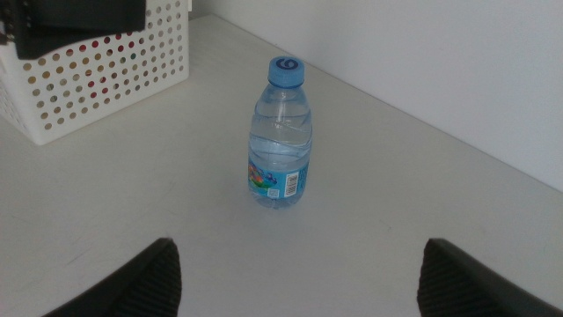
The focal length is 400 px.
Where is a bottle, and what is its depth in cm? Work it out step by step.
Position in the image: (282, 128)
Opposite edges: (250, 130), (312, 134)
Size in the image = sqrt((312 - 250)^2 + (134 - 130)^2) = 62 px
Real size ≈ 6.0 cm
Depth = focal length * real size / size in the image = 400 * 6.0 / 62 = 38.7 cm
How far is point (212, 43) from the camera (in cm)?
72.2
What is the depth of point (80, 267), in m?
0.361
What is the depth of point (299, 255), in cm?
39.3
